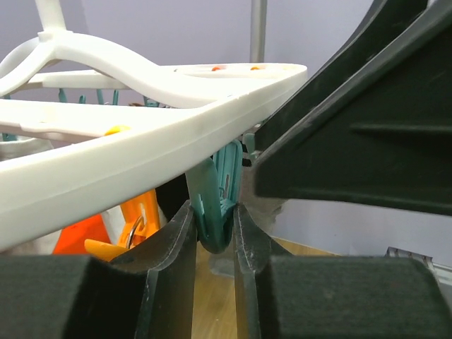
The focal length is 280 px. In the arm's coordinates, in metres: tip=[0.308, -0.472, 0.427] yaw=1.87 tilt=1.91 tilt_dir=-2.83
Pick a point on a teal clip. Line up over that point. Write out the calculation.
Teal clip: at (215, 205)
Spot straight below the gripper: (216, 207)
Gap right in the picture: about 0.000 m
Gap up in the picture: about -0.022 m
Picture right, in the arm's axes = (cos(yaw), sin(yaw)) = (cos(1.87), sin(1.87)) = (-0.295, 0.956)
Picture up, in the arm's axes = (-sin(yaw), cos(yaw)) = (-0.956, -0.295)
Move = gap right * picture right + gap up * picture up = 0.000 * (-0.295, 0.956) + (-0.022) * (-0.956, -0.295) = (0.021, 0.006) m
New position = tip + move = (0.308, -0.472) + (0.021, 0.006) = (0.329, -0.466) m
Distance to move = sqrt(0.021^2 + 0.006^2) = 0.022 m
Lined up before the move (within 0.02 m)? 0.022 >= 0.02, so no
